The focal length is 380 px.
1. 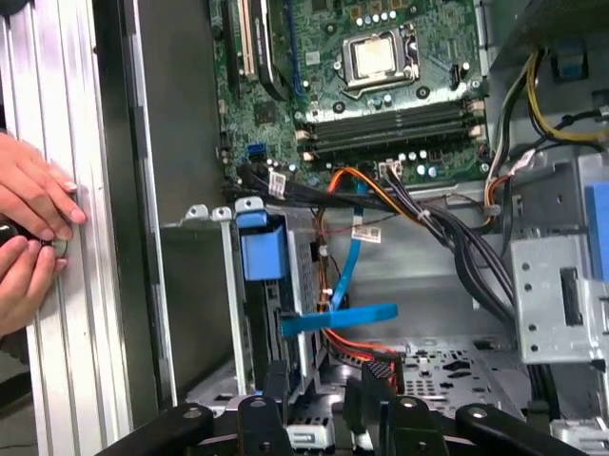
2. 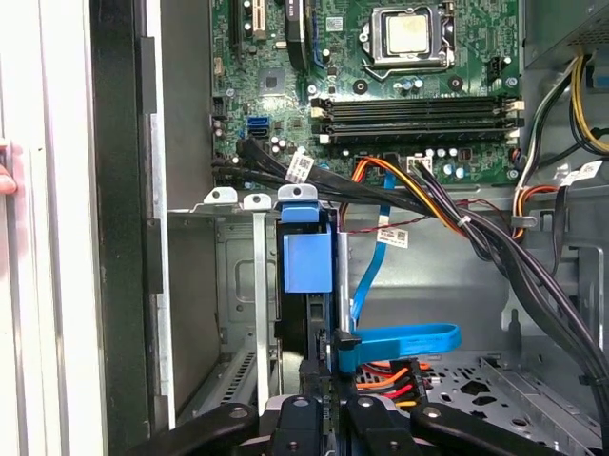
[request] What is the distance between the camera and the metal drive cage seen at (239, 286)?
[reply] About 0.324 m
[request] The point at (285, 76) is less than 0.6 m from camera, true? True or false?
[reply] True
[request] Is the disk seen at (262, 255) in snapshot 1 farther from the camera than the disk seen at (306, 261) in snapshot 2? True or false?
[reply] True
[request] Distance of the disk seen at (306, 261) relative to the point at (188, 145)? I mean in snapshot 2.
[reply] About 0.131 m
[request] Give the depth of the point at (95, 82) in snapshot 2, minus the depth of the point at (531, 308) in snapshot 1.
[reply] -0.031 m
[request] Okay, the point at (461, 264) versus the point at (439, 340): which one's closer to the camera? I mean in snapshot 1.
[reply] The point at (461, 264)
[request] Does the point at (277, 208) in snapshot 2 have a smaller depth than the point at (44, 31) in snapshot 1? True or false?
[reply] True
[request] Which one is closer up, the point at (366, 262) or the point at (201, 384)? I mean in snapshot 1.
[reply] The point at (201, 384)
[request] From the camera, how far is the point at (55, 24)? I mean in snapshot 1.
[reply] About 0.448 m
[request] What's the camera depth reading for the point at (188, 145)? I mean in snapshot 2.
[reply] About 0.247 m
